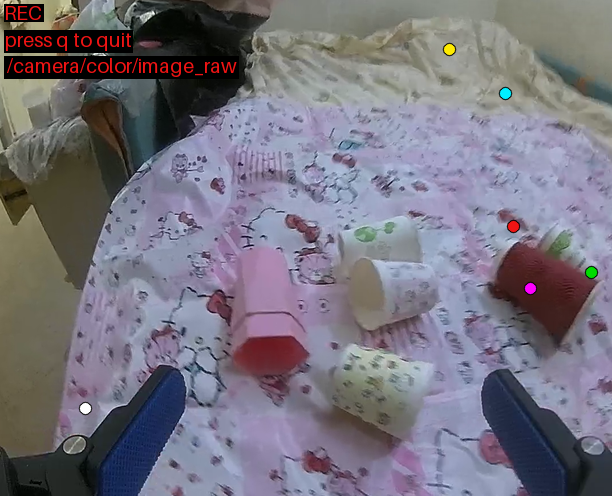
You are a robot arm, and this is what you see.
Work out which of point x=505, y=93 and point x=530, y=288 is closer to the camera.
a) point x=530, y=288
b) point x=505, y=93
a
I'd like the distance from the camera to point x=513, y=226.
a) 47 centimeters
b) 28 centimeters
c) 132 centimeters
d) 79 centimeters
a
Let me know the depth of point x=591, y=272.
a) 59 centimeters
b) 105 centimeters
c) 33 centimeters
c
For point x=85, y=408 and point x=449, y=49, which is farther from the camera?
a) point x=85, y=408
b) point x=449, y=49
b
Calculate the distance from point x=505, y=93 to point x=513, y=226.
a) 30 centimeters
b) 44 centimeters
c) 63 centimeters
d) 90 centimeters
d
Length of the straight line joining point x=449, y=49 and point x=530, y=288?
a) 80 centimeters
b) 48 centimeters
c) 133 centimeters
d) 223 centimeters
c
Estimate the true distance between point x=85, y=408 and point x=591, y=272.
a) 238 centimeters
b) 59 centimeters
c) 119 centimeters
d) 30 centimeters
b
